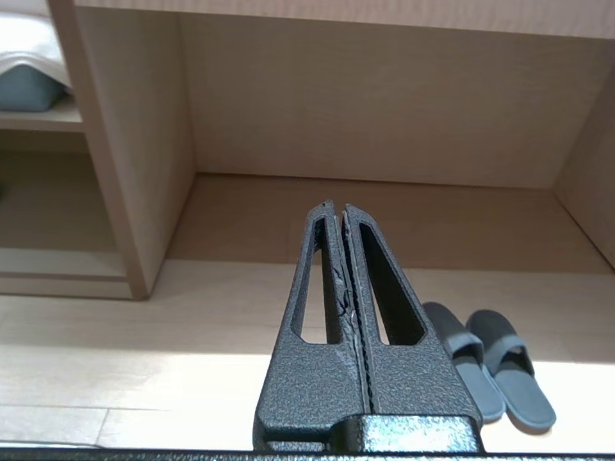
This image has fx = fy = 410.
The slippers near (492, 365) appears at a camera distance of 81.2 centimeters.
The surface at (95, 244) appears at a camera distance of 94.8 centimeters.
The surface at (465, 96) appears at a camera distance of 116.2 centimeters.
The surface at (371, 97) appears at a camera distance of 116.6 centimeters.
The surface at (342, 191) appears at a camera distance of 129.1 centimeters.
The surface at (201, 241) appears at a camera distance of 108.3 centimeters.
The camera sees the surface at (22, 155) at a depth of 121.0 centimeters.
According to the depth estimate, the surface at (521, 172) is 131.4 centimeters from the camera.
